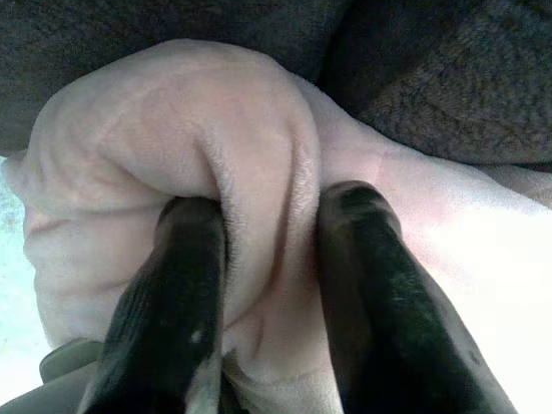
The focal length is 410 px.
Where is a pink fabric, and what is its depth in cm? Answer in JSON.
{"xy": [186, 117], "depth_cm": 8.1}
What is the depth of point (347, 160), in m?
0.105
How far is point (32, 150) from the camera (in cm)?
10.7
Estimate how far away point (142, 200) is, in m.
0.095
